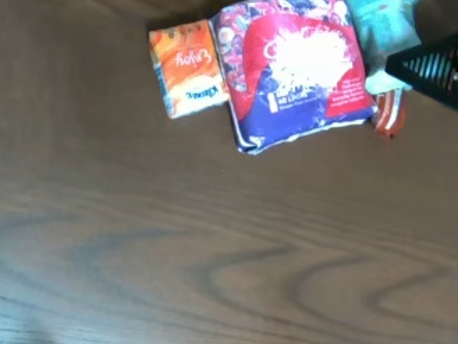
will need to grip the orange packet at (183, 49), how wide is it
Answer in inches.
2.1 inches
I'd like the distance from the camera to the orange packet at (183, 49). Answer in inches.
15.1 inches
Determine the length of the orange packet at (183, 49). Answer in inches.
2.9 inches
